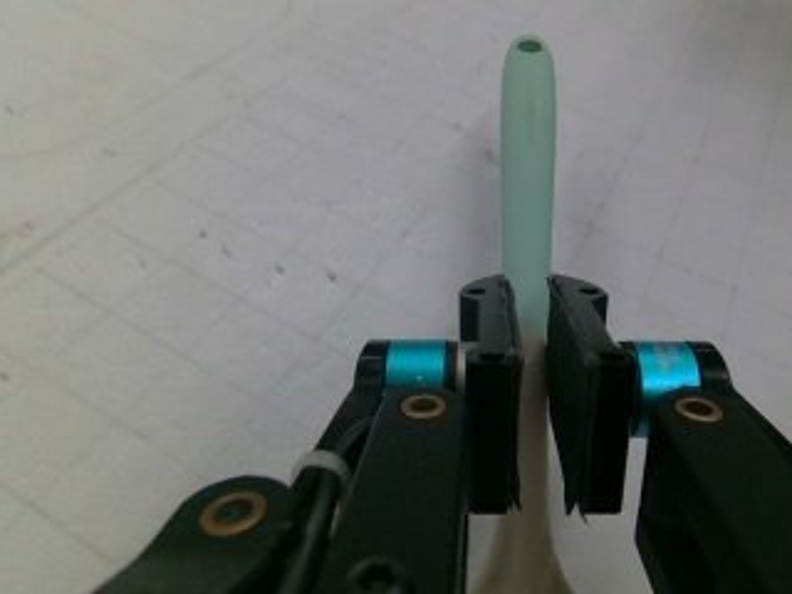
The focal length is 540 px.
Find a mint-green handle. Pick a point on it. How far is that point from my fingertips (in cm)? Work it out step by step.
Where the fingertips would meet: at (521, 331), depth ≈ 11.4 cm
Mint-green handle: at (528, 95), depth ≈ 14.6 cm
Ahead = object depth − fingertip depth = 14.6 − 11.4 = 3.2 cm
Right of the fingertips ≈ 0.5 cm
Down from the fingertips ≈ -6.2 cm
Distance = √(ahead² + right² + down²) = √(3.2² + 0.5² + (-6.2)²) = 7.0 cm
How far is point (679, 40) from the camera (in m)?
0.26
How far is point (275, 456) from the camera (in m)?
0.12
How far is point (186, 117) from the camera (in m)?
0.18
